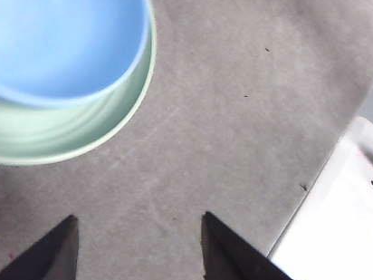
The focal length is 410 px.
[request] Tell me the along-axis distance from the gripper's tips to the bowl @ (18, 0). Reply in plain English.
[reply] 18.6 cm along the approach axis.
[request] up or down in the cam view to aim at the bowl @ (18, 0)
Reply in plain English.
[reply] Shift up, then it points at the bowl @ (18, 0).
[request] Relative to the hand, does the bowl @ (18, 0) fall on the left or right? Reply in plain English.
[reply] Looks like left.
